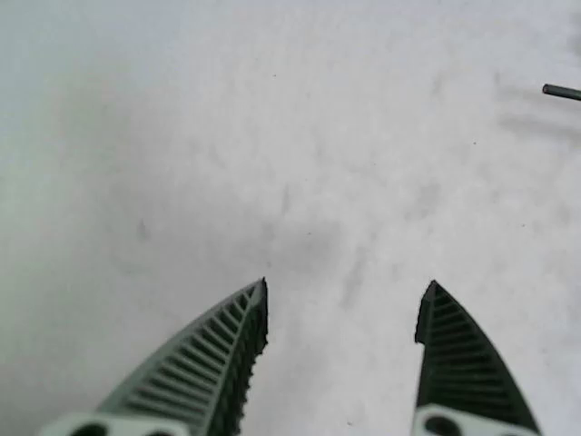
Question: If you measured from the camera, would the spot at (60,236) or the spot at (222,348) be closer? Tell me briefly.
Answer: The spot at (222,348) is closer to the camera.

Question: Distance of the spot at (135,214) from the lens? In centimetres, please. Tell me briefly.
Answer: About 18.8 centimetres.

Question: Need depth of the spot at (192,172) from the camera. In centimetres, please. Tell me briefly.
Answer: Roughly 18.7 centimetres.

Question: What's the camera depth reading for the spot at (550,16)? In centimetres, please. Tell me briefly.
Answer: It's about 17.7 centimetres away.

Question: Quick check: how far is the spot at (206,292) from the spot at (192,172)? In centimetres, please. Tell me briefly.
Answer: Estimated: 5.5 centimetres.

